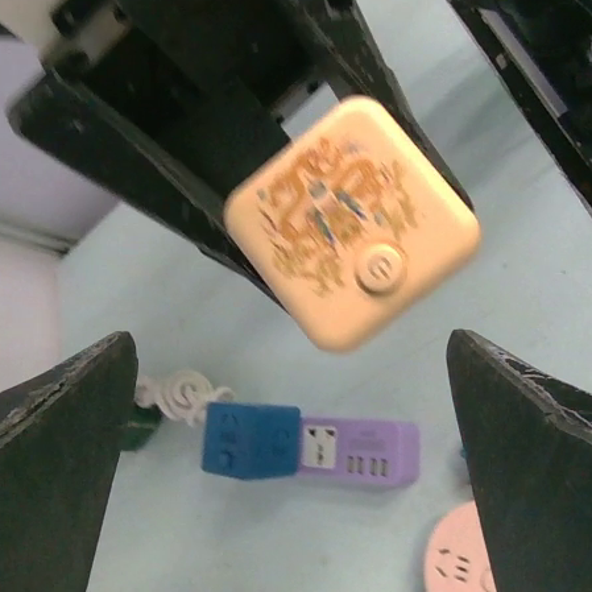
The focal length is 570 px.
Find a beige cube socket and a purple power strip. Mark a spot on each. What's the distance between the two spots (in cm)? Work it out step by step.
Beige cube socket: pixel (352, 226), depth ≈ 15.6 cm
Purple power strip: pixel (364, 452), depth ≈ 45.2 cm
Offset in the image plane ≈ 15.9 cm
Depth offset = 45.2 − 15.6 = 29.6 cm
Total distance = √(offset in the image plane² + depth offset²) = √(15.9² + 29.6²) = 33.6 cm
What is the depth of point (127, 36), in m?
0.18
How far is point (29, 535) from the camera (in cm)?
9.1
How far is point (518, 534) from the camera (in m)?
0.10
